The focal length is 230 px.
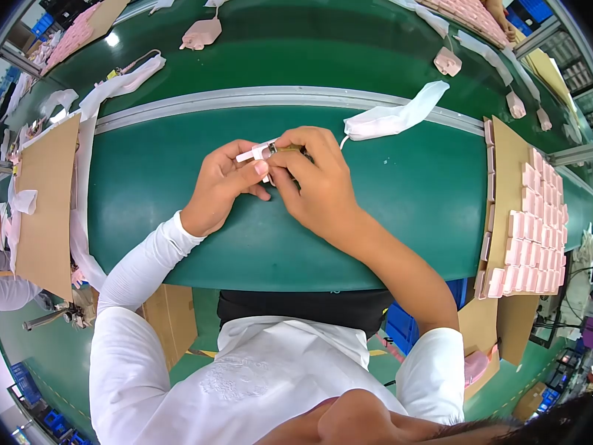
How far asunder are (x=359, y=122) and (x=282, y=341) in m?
0.386

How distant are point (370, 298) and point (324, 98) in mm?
430

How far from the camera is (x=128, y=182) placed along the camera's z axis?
0.322 metres

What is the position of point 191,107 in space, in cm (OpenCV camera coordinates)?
(-18.0, -19.8, 32.6)

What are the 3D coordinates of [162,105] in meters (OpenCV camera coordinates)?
(-0.251, -0.222, 0.333)

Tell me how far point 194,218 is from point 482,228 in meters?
0.524

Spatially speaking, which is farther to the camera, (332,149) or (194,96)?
(194,96)

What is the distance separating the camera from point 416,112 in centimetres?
31.0

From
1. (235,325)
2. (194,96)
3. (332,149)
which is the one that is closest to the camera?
(332,149)

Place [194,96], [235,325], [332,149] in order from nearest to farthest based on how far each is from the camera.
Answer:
[332,149]
[194,96]
[235,325]

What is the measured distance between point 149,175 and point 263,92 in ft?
0.797

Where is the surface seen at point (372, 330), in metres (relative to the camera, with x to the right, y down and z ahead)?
(0.195, 0.273, 0.508)

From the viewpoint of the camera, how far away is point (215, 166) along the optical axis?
0.864 ft

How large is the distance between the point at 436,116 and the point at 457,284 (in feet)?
1.746

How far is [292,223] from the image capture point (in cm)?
34.2

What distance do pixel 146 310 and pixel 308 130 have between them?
0.808m

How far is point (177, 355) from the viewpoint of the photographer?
2.631 ft

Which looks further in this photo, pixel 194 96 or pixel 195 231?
pixel 194 96

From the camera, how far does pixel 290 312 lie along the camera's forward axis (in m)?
0.486

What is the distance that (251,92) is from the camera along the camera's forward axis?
0.336 metres

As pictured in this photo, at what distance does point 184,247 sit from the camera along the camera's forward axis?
28.3 cm

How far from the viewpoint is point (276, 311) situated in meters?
0.495
